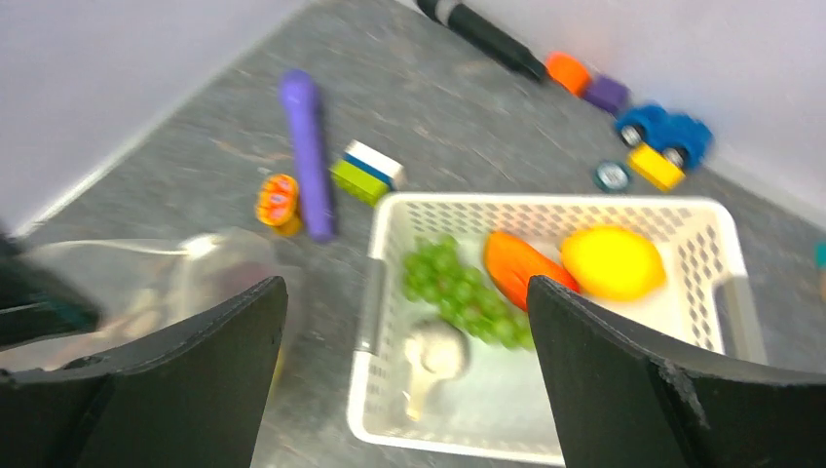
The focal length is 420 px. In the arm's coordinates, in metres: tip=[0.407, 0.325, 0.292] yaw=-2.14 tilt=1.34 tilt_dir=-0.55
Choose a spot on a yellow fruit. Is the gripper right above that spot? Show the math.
Yellow fruit: at (612, 261)
Spot straight below the gripper: (443, 379)
Error right in the image ≈ 0.153 m
Error up in the image ≈ 0.088 m
Image right, in the arm's axes = (cos(yaw), sin(yaw)) = (cos(-2.14), sin(-2.14)) = (-0.539, -0.842)
Image up, in the arm's axes = (-sin(yaw), cos(yaw)) = (0.842, -0.539)
Move = error right × image right + error up × image up = 0.153 × (-0.539, -0.842) + 0.088 × (0.842, -0.539) = (-0.008, -0.176) m
Target = tip + move = (0.407, 0.325) + (-0.008, -0.176) = (0.399, 0.149) m
Distance to move = √((-0.008)² + (-0.176)²) = 0.176 m
Lined up (within 0.02 m)? 0.176 ≥ 0.02, so no
